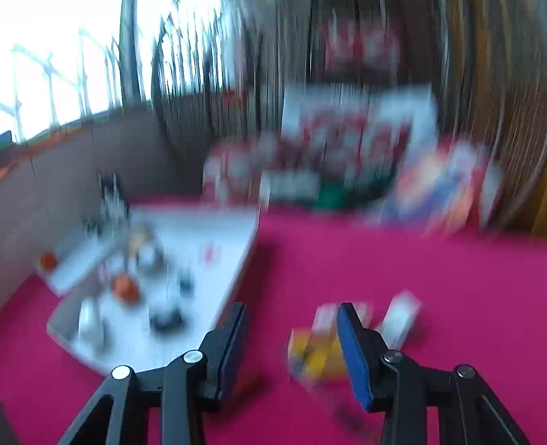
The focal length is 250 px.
Q1. does the camera sit more than 60 centimetres from pixel x=298, y=278
A1. no

Q2. For the log: distance between pixel x=265, y=40 and pixel x=379, y=249? Roughly is fine. Say it as you would aloud.
A2. eighty-seven centimetres

Q3. Is it pixel x=122, y=203 or pixel x=476, y=322 that's closer to the camera?
A3. pixel x=476, y=322

Q4. Is pixel x=163, y=299 more distant from the camera than 50 centimetres?
A4. no

Q5. Please report the distance between the lens and pixel x=379, y=249. Roughly is fine. Say it as you would aloud.
A5. thirty-five centimetres

Q6. Pixel x=492, y=357 and pixel x=265, y=40: which is further from the camera?
A6. pixel x=265, y=40

